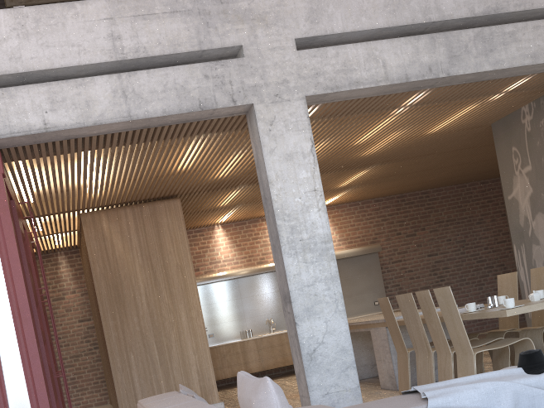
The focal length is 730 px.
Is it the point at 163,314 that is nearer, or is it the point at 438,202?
the point at 163,314

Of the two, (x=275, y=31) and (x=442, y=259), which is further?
(x=442, y=259)

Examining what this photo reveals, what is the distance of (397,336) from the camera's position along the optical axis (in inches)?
329

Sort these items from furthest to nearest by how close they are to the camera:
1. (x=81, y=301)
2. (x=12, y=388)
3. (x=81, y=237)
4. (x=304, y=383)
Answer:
(x=81, y=301) → (x=81, y=237) → (x=304, y=383) → (x=12, y=388)

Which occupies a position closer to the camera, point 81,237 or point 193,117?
point 193,117

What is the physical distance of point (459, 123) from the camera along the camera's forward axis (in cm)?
1031

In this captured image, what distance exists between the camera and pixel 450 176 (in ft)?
49.9

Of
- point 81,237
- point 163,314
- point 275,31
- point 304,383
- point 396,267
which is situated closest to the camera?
point 304,383

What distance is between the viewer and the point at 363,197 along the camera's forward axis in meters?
15.6

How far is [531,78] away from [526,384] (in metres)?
4.56

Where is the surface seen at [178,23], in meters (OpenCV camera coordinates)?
(-0.89, -1.66, 7.23)

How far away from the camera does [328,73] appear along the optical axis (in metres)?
7.53

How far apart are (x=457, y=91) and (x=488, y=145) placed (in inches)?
165

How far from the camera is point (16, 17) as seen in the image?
22.4 feet

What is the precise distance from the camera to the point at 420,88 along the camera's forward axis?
8112mm

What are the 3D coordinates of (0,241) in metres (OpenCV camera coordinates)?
(-2.47, 0.32, 6.52)

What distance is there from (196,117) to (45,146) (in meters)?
1.61

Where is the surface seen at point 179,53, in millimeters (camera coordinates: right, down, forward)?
(-881, -1386, 7194)

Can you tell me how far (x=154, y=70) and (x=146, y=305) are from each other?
4371 mm

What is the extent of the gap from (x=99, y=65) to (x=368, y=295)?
31.0 ft

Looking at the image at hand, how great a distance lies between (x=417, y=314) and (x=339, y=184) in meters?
5.78

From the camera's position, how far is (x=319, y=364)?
694cm

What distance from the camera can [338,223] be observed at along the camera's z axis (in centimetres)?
1578
